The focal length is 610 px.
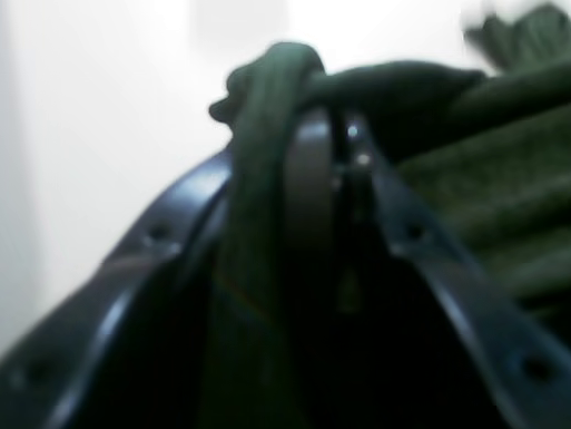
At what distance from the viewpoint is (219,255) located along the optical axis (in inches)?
3.66

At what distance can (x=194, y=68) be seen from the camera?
47.6cm

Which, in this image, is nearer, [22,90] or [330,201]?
[330,201]

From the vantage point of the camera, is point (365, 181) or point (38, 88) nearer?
point (365, 181)

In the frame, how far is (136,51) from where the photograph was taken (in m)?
0.496

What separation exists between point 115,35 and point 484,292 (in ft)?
1.625

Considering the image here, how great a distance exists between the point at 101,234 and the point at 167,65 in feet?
0.521

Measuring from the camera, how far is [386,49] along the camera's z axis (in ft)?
1.518

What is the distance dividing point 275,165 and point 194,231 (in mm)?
20

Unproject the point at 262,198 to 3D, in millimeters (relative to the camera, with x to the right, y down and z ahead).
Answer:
(-4, -3, 98)

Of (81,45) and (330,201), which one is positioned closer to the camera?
(330,201)

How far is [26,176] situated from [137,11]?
185 millimetres

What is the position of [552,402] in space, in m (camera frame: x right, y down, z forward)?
(0.026, 0.018, 0.059)

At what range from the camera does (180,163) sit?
42.5 centimetres

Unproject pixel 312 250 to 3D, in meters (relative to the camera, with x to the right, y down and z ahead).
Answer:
(0.004, 0.006, 0.097)

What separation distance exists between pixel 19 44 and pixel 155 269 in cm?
51.3

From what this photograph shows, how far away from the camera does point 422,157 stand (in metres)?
0.139

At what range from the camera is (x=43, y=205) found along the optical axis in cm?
42.0

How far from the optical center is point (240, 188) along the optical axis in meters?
0.098

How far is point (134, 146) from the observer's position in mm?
439
